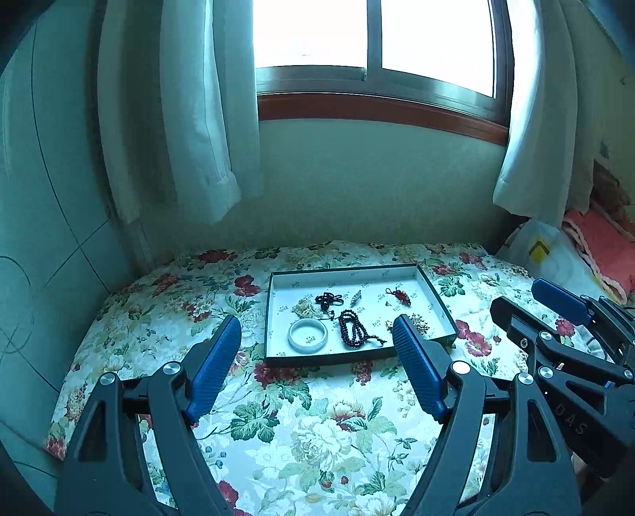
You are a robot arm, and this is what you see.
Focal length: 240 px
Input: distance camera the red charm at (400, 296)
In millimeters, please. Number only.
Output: 488
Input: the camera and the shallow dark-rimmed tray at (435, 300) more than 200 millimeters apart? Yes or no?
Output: Yes
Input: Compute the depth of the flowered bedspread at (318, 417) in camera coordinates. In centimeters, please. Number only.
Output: 29
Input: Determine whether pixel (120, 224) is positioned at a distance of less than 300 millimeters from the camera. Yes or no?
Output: No
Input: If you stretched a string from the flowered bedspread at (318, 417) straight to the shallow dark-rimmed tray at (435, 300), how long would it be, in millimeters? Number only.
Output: 315
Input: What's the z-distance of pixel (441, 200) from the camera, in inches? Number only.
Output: 28
